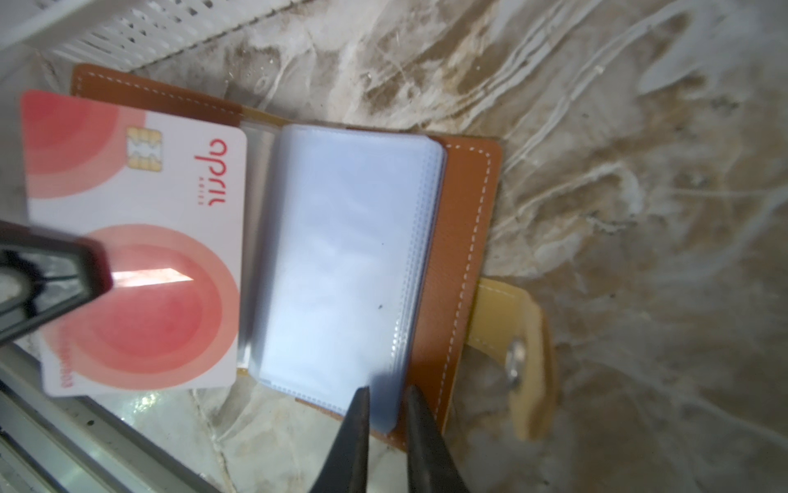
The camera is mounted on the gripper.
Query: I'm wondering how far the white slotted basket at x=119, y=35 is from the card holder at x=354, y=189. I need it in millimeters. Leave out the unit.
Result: 125
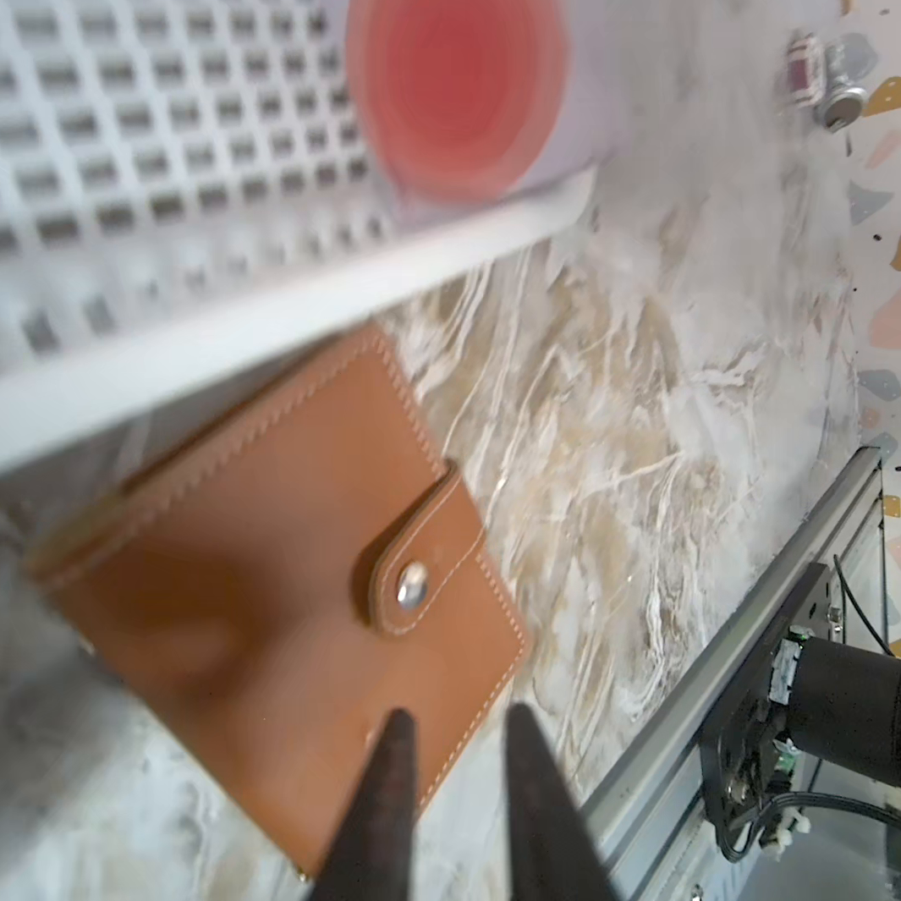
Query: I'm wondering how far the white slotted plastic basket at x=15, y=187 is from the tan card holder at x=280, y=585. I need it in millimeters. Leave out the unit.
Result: 80
